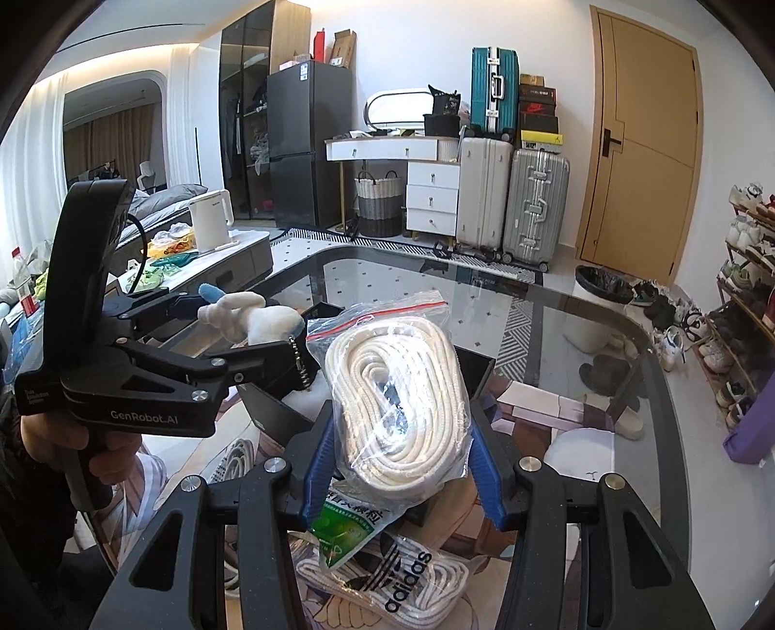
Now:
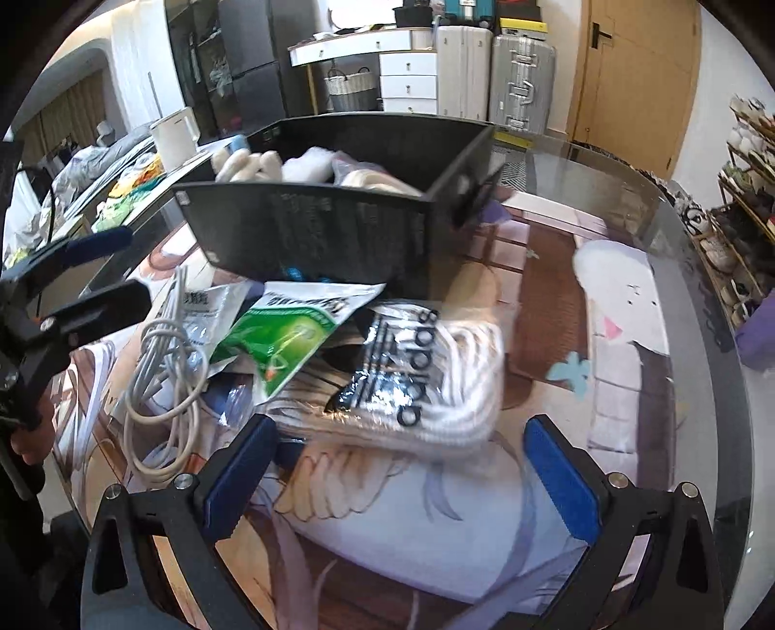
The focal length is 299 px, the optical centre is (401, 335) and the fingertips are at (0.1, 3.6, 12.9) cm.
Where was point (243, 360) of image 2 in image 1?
[308, 535]
